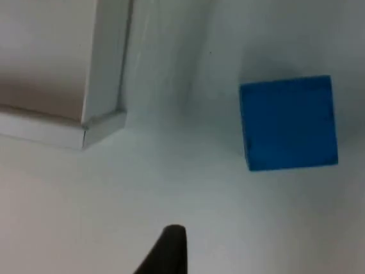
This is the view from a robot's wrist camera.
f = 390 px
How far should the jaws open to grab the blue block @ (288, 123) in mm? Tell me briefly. In reality, the blue block @ (288, 123) is 49mm wide.
